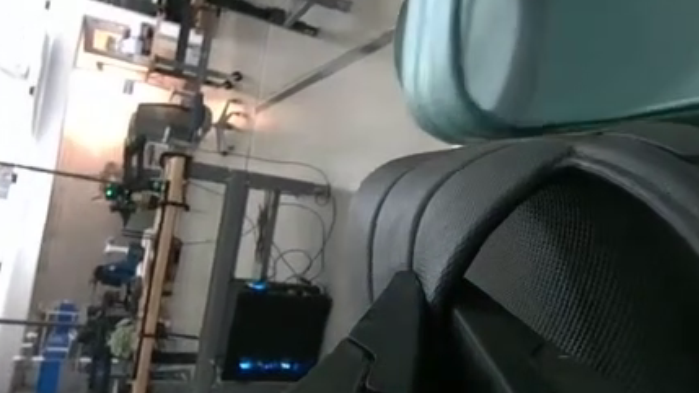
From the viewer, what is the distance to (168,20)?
4.12m

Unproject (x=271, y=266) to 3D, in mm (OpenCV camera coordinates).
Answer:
(-479, 439, 3337)

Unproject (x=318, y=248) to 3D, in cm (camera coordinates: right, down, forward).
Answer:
(-17.4, 30.8, 312.7)

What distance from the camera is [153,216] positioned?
335.3 centimetres

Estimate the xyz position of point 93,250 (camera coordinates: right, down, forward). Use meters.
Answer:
(-1.879, 0.401, 4.032)

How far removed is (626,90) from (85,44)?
4.48m

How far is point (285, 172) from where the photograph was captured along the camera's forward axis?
3.88m

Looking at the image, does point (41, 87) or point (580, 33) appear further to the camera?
point (41, 87)

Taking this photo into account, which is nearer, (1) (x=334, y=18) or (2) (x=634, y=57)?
(2) (x=634, y=57)

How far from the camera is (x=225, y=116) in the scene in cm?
419.9

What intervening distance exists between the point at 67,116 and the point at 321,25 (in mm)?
1975

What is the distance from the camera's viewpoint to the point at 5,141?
162.94 inches

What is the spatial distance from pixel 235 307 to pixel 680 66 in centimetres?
286.1

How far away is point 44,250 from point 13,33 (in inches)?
63.95

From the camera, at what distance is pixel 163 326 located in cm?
308.3

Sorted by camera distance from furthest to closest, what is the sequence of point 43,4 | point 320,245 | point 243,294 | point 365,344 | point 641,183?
point 43,4 > point 320,245 > point 243,294 > point 641,183 > point 365,344

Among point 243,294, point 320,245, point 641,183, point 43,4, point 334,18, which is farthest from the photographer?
point 43,4

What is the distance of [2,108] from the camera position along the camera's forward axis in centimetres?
412.7

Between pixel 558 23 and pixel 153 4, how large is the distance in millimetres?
4479

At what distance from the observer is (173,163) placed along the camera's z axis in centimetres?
292.6

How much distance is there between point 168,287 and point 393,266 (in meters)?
3.00

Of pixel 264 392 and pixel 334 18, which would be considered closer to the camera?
pixel 264 392

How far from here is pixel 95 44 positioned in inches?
158.96
